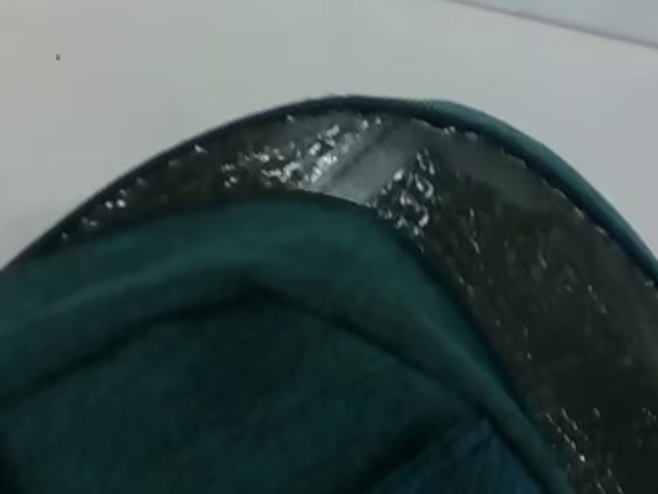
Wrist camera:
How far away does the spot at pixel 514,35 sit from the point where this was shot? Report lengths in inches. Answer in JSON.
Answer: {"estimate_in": 27.7}
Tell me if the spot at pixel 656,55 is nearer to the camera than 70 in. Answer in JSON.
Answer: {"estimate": true}
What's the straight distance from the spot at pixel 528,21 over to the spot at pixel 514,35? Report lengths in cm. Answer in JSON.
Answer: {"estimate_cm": 2.6}
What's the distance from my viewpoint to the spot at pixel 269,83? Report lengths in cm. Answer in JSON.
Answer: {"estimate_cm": 51.1}
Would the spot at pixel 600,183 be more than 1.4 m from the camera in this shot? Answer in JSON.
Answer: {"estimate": false}
